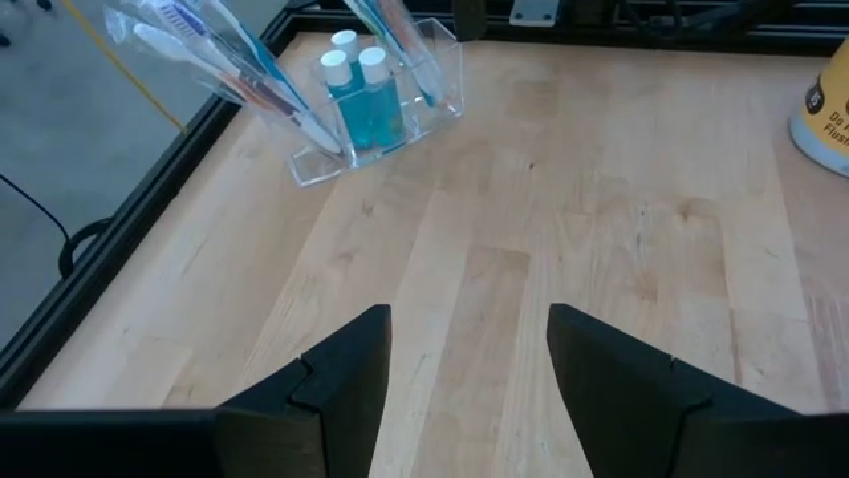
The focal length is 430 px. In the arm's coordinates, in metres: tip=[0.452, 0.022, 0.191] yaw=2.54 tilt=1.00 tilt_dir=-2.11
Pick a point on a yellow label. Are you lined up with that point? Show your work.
Yellow label: at (827, 98)
Where the gripper would land, going straight down: (475, 463)
Gap right in the image ≈ 0.290 m
Gap up in the image ≈ 0.238 m
Image right, in the arm's axes = (cos(yaw), sin(yaw)) = (cos(2.54), sin(2.54)) = (-0.824, 0.566)
Image up, in the arm's axes = (-sin(yaw), cos(yaw)) = (-0.566, -0.824)
Move = gap right × image right + gap up × image up = 0.290 × (-0.824, 0.566) + 0.238 × (-0.566, -0.824) = (-0.374, -0.032) m
Goal = tip + move = (0.452, 0.022) + (-0.374, -0.032) = (0.078, -0.010) m
Length of the move = √((-0.374)² + (-0.032)²) = 0.375 m
Lined up (within 0.02 m)? 0.375 ≥ 0.02, so no
